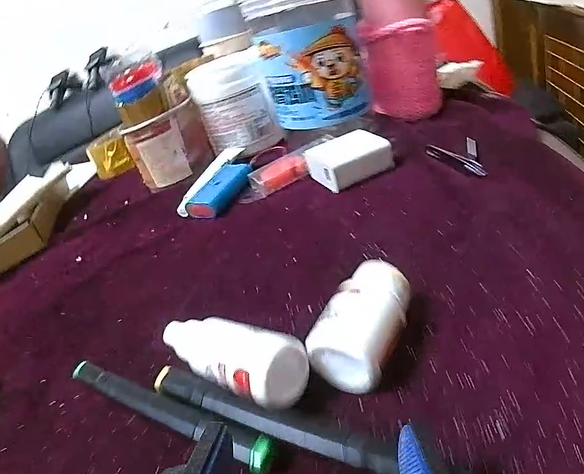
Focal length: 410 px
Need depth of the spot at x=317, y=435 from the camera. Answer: Maybe 5.8in.
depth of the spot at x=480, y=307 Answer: I'd estimate 7.7in.
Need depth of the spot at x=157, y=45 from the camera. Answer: Roughly 59.1in.
